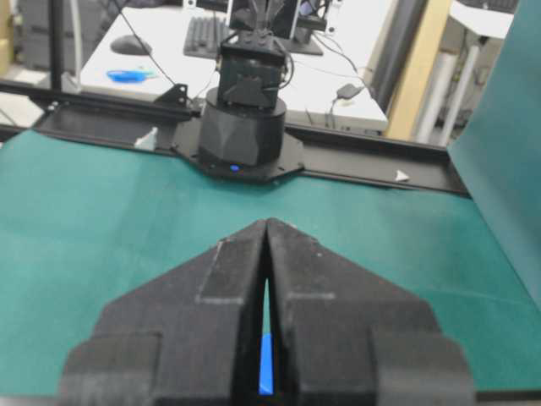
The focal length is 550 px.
1. does the spot at pixel 522,140 sit closer to the lens than the spot at pixel 451,204 does
Yes
2. Estimate the camera's range to the spot at pixel 36,105. I need it in cm. Number only.
84.6
3. Is the camera closer to the spot at pixel 139,179 than to the spot at pixel 341,78?
Yes
4. Tell me the distance from the viewpoint to the spot at pixel 115,68. I need it in cm. Number only.
105.3
5. Give me the direct distance from the spot at pixel 451,204 to the spot at pixel 522,140. I need it in cm. Number only.
15.2
6. distance from camera to the spot at pixel 495,234? I need it in cm. Number only.
71.2
